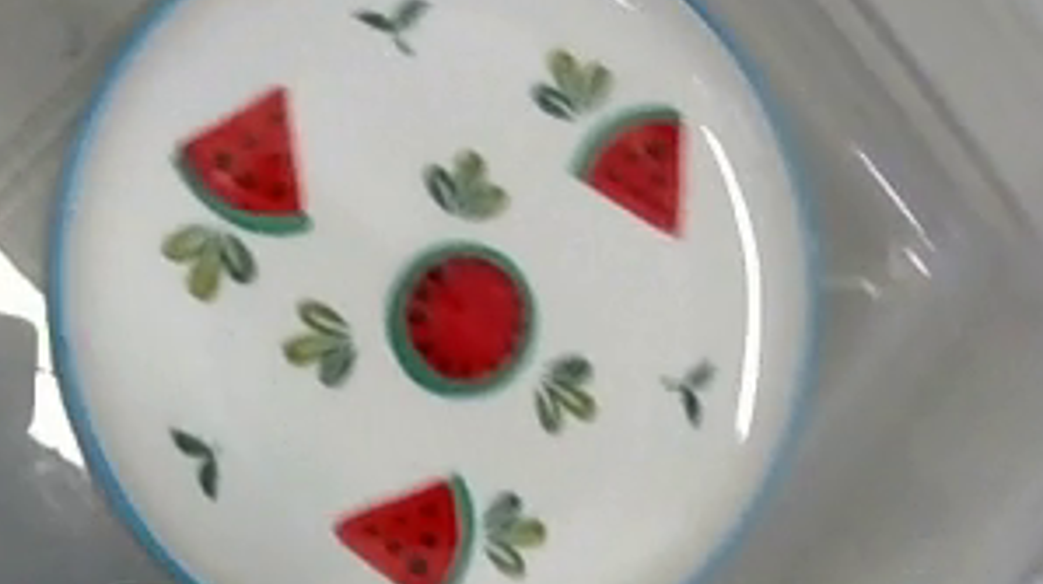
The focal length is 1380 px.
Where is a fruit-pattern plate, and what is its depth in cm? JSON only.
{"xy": [435, 250], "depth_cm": 36.5}
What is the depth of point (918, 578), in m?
0.45
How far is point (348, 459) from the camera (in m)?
0.36
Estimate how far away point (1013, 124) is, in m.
0.45
